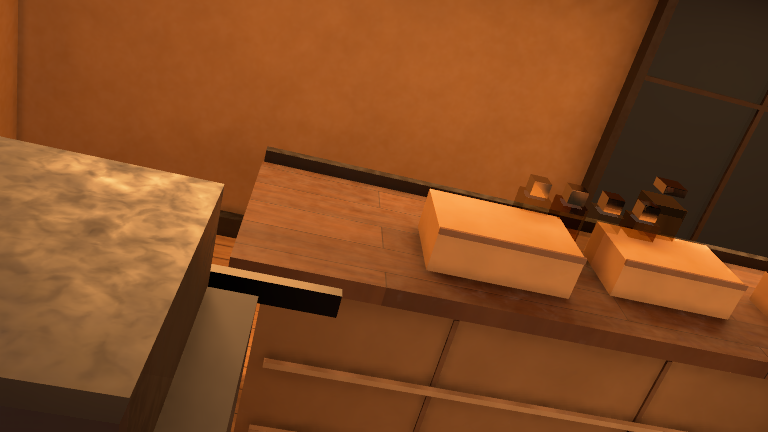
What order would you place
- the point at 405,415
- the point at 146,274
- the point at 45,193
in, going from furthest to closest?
1. the point at 405,415
2. the point at 45,193
3. the point at 146,274

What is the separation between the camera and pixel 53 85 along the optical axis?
3401 mm

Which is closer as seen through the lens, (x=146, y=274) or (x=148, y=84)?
(x=146, y=274)

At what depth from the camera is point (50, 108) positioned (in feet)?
11.334

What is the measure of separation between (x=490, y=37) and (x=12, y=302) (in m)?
3.139

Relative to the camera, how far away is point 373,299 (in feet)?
5.862

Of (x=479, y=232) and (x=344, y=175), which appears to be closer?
(x=479, y=232)

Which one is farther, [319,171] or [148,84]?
[148,84]

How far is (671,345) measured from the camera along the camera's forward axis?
1.901 metres

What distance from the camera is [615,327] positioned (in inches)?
74.70

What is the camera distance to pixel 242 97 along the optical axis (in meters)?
3.471

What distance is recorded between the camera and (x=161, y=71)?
3392 mm

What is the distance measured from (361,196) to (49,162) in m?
1.534

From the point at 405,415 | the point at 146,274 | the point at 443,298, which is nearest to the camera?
the point at 146,274

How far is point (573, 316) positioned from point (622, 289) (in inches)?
10.43

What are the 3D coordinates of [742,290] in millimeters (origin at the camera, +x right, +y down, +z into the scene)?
(1139, 237, 2068)

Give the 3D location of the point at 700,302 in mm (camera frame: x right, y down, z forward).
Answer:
(1016, 278, 2088)

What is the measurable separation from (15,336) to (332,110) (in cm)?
309.2

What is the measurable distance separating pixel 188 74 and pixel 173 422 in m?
3.009

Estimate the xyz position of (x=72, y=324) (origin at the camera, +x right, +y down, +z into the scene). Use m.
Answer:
(-0.254, 0.089, 0.531)

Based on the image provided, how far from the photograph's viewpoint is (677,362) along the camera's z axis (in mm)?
2046

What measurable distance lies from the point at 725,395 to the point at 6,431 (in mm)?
2251

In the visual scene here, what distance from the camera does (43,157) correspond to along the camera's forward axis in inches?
30.30
